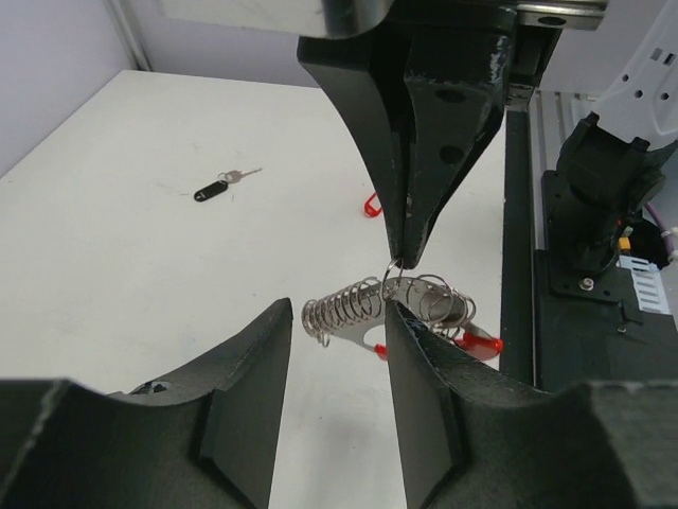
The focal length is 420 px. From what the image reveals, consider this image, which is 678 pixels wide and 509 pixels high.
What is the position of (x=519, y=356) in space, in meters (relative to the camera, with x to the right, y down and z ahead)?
(0.174, 0.093, 0.402)

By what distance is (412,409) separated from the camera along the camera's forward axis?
0.095 m

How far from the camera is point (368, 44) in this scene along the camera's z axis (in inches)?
4.11

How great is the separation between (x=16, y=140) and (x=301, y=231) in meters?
0.469

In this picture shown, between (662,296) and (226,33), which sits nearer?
(662,296)

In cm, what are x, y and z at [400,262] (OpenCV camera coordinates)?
(2.9, 0.1, 20.0)

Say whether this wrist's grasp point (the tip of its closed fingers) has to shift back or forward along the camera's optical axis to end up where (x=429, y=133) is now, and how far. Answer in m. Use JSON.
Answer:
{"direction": "back", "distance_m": 0.021}

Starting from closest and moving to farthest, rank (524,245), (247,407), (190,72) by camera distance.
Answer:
1. (247,407)
2. (524,245)
3. (190,72)

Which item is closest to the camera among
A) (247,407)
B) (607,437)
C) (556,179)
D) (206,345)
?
(607,437)

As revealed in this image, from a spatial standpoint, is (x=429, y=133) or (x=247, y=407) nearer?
(x=247, y=407)

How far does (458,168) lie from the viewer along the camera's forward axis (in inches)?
5.49

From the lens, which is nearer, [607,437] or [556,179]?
[607,437]

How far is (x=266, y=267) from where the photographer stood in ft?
1.564

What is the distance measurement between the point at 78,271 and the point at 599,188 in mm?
565

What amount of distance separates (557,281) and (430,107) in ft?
1.270

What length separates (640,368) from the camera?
38.0 cm

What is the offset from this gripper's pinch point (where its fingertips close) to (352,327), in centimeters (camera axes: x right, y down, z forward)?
(0.8, 2.0, 8.2)

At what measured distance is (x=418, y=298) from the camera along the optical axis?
0.641 ft

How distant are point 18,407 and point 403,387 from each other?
0.089 meters

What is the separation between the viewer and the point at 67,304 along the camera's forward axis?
1.494 ft

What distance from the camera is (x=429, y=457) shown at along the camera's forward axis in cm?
7.8

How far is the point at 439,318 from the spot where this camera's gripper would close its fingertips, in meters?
0.064

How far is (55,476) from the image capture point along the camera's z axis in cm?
3.4

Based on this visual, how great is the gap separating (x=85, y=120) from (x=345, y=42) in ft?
2.407

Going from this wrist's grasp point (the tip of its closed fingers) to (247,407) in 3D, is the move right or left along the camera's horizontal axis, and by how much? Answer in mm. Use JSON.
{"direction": "left", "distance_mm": 17}

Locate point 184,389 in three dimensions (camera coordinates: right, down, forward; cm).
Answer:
(-2.7, 2.2, 7.2)

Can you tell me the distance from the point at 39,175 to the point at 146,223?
21.4 cm
